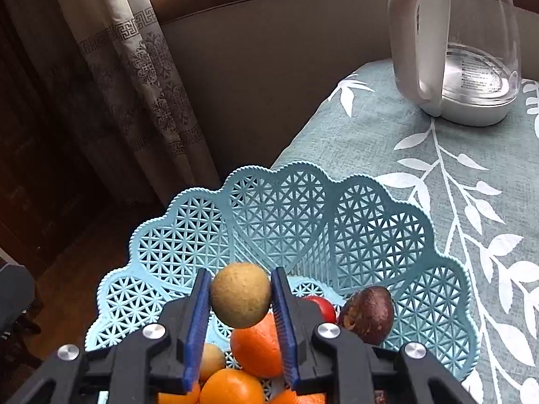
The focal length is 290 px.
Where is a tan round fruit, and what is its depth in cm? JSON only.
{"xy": [241, 300], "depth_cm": 10.2}
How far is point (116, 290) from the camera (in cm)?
16.6
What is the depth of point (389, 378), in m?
0.06
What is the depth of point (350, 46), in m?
0.48
